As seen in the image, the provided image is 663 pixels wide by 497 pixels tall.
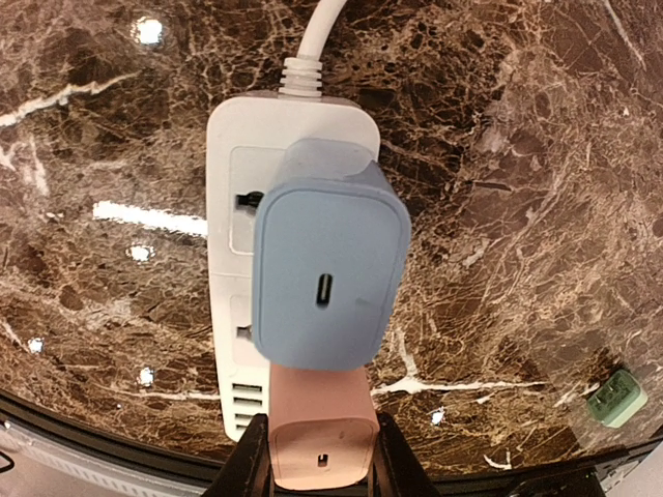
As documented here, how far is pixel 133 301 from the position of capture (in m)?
0.154

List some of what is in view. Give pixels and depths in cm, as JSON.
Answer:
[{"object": "white power strip", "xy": [223, 310], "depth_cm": 11.9}, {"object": "pale blue adapter", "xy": [328, 274], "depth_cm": 6.5}, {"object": "pink plug", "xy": [321, 434], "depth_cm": 7.7}, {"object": "small green block", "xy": [614, 399], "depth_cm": 18.4}]

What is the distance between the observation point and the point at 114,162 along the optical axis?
0.123 meters

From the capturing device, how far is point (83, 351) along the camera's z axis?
171 millimetres

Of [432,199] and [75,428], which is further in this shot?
[75,428]

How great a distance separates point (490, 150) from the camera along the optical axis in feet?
0.409

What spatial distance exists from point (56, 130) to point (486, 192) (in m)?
0.181

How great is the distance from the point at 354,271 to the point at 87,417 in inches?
10.21

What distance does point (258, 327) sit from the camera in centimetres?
7.0

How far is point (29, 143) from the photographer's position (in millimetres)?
116

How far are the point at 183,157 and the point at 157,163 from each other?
11 mm

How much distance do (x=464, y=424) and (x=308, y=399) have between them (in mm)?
179

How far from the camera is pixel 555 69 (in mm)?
108

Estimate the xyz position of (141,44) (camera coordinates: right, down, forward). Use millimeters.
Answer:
(-66, -75, 103)

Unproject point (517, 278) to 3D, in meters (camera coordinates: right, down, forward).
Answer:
(0.094, 0.014, 0.152)

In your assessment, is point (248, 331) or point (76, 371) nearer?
point (248, 331)

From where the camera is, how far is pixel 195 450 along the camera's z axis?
21.6 cm

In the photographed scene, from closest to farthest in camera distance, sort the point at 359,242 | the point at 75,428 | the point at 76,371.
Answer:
the point at 359,242 < the point at 76,371 < the point at 75,428
